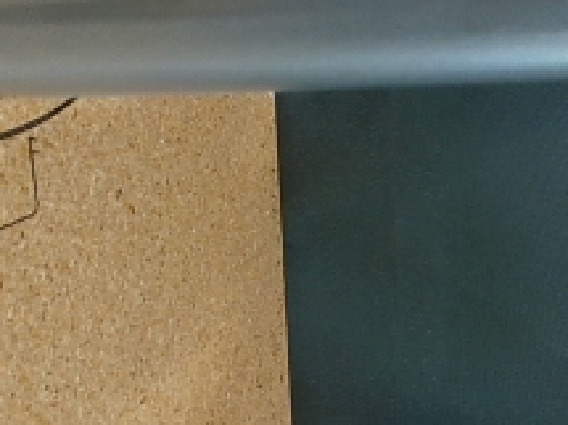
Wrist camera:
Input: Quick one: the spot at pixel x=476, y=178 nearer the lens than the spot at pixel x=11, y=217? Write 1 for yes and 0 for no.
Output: 0
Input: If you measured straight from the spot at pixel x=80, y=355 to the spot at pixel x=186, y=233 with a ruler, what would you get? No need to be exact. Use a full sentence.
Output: From the spot at pixel x=80, y=355 to the spot at pixel x=186, y=233 it is 9 cm.
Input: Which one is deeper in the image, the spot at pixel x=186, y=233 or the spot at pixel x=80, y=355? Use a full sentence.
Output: Given the spot at pixel x=80, y=355 and the spot at pixel x=186, y=233, the farther one from the lens is the spot at pixel x=186, y=233.
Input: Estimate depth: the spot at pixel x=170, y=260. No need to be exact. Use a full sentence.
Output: The image puts the spot at pixel x=170, y=260 at a depth of 32 cm.
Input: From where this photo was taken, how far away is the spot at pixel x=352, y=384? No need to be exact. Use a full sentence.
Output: Measured from the camera, the spot at pixel x=352, y=384 is 47 cm away.
